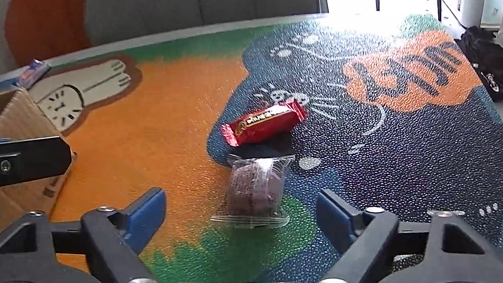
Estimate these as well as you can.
With the gripper opened to 0.01 m, will the red bar at (264, 122) fit between the fingers?
Answer: No.
If you measured the red bar at (264, 122) with a tape, what would you get along its longest side? Round it. Tell me briefly.
Answer: Best guess, 0.07 m.
Let me know the depth of the red bar at (264, 122). Round it. Tell me briefly.
Answer: The camera is 0.27 m from the red bar at (264, 122).
